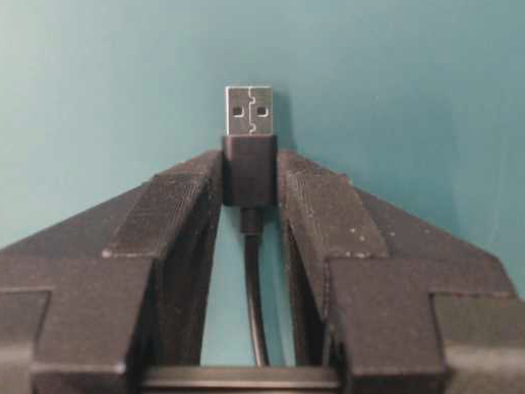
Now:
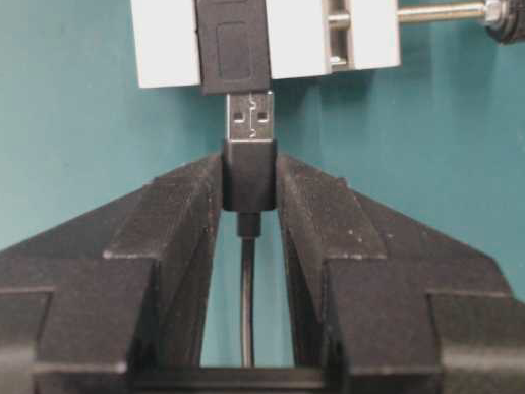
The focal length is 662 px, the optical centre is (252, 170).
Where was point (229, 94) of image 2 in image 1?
moved
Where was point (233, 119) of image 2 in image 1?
moved
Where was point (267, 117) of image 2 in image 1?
moved
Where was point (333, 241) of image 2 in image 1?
on the gripper
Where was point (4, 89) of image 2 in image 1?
out of view
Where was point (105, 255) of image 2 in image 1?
on the gripper
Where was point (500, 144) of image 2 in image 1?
out of view
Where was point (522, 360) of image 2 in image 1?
on the gripper
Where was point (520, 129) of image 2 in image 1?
out of view
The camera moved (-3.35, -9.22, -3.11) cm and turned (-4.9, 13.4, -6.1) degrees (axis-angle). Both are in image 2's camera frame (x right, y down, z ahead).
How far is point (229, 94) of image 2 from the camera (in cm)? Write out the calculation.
Match in image 1: it moved, so can't triangulate
Depth by eye ~ 16.5 cm
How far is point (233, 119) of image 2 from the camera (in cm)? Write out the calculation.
Match in image 1: it moved, so can't triangulate
Depth by eye ~ 16.5 cm
